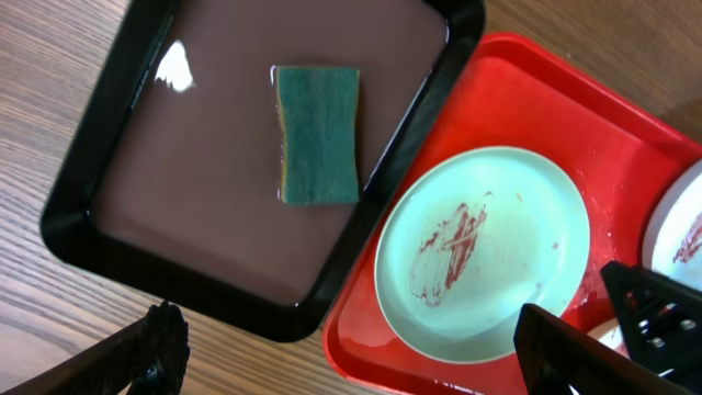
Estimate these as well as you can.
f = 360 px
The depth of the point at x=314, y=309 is 0.274 m.
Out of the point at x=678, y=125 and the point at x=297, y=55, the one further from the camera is the point at x=678, y=125.
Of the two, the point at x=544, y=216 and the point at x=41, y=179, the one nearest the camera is the point at x=41, y=179.
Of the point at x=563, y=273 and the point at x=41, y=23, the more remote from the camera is the point at x=563, y=273.
